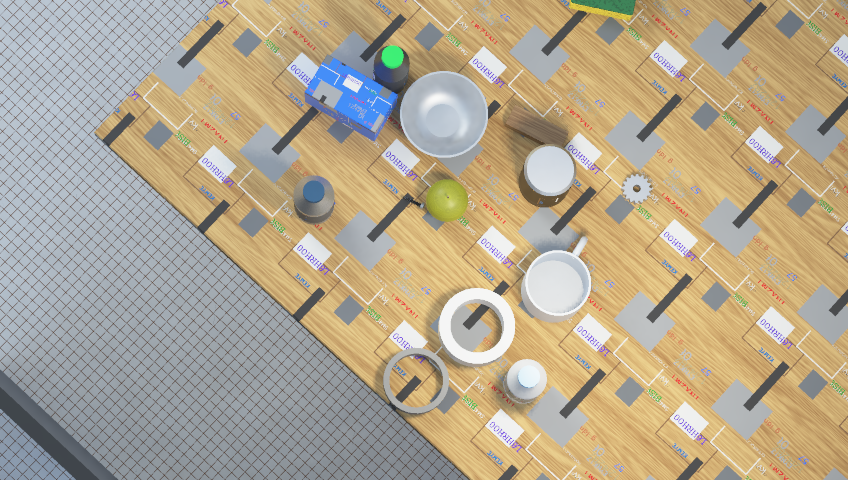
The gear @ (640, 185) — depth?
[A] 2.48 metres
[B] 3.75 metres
[B]
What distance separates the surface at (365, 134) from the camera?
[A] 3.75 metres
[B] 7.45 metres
[A]
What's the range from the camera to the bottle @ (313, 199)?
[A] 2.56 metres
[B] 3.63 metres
[B]
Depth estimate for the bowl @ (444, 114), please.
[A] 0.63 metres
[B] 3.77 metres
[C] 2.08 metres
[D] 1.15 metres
[B]
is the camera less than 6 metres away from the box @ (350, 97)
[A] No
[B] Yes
[B]
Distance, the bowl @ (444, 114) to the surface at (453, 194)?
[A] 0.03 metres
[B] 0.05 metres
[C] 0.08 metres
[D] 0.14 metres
[D]
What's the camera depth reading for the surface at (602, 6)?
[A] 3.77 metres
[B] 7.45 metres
[A]
